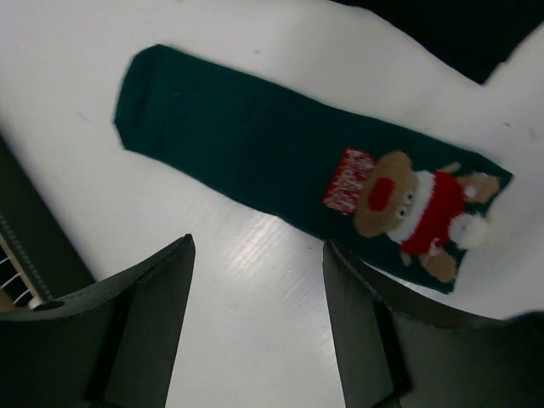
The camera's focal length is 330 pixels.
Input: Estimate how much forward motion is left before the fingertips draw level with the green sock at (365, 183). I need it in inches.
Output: 2.5 inches
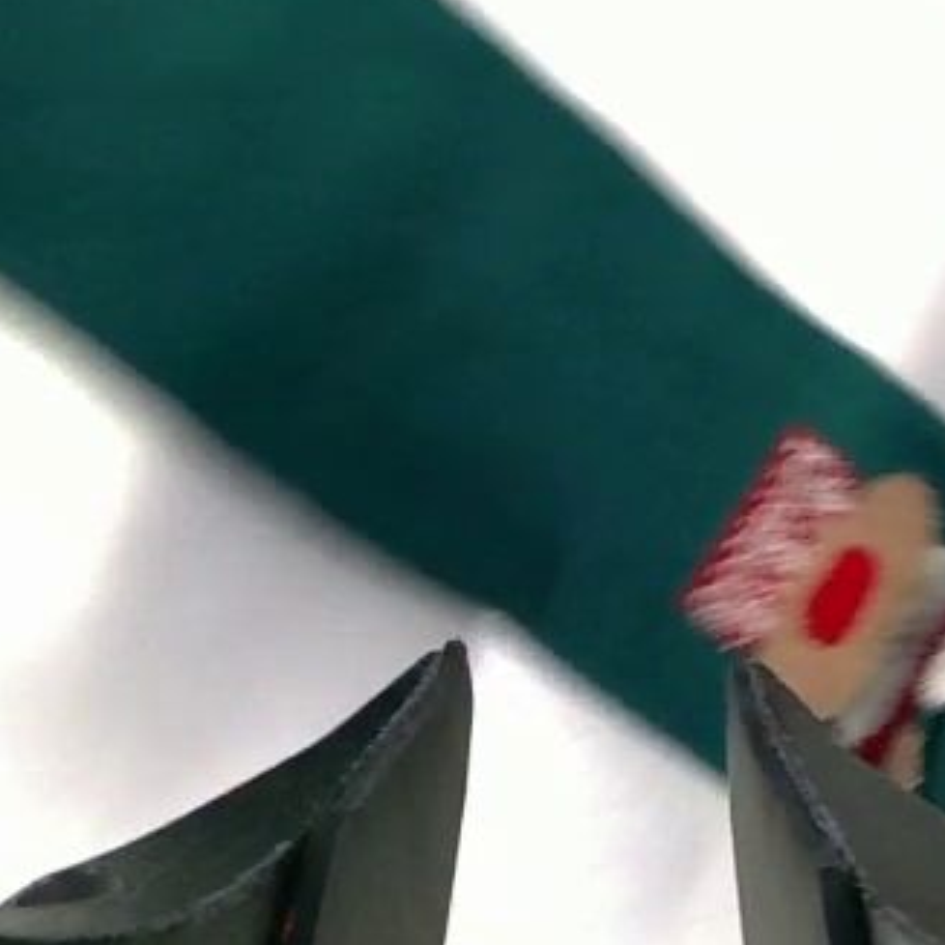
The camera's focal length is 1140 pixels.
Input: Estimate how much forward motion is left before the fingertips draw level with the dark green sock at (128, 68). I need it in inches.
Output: 3.1 inches
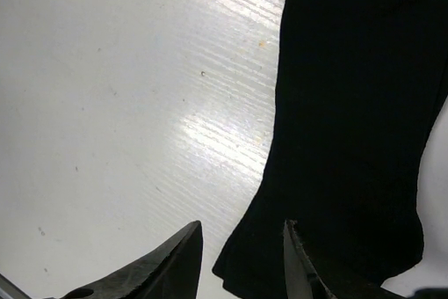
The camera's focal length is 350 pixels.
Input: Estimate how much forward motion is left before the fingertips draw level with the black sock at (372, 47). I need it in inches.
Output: 3.6 inches
